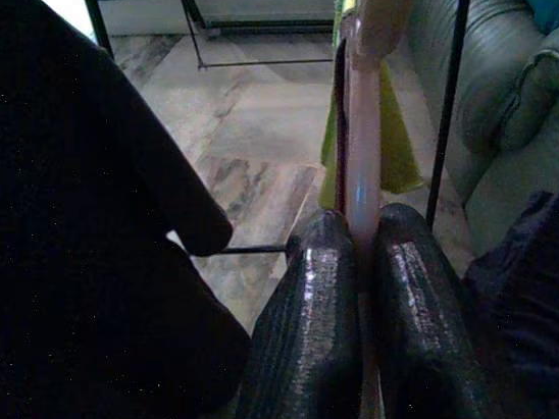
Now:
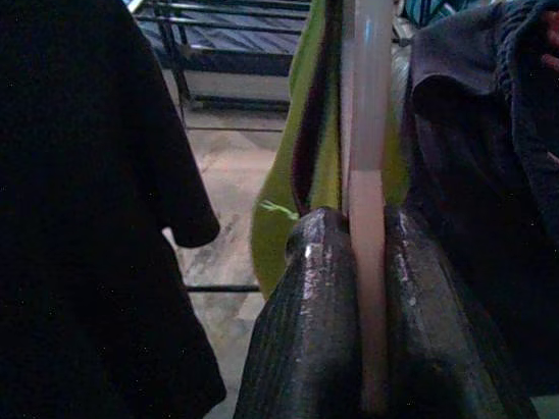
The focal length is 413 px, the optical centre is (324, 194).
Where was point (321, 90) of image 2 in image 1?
moved
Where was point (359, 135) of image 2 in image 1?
moved
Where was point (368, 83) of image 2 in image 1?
moved
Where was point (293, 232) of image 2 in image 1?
on the gripper
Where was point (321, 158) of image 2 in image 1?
moved
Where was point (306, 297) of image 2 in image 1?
on the gripper
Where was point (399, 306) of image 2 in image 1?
on the gripper
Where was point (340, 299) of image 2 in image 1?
on the gripper
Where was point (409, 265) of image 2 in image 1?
on the gripper
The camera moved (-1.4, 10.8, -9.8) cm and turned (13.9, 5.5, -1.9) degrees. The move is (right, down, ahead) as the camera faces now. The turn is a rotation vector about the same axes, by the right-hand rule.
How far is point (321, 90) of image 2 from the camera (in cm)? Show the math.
Same point in image 1: it moved, so can't triangulate
Depth ≈ 12.4 cm
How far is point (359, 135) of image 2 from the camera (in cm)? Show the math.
Same point in image 1: it moved, so can't triangulate
Depth ≈ 8.2 cm
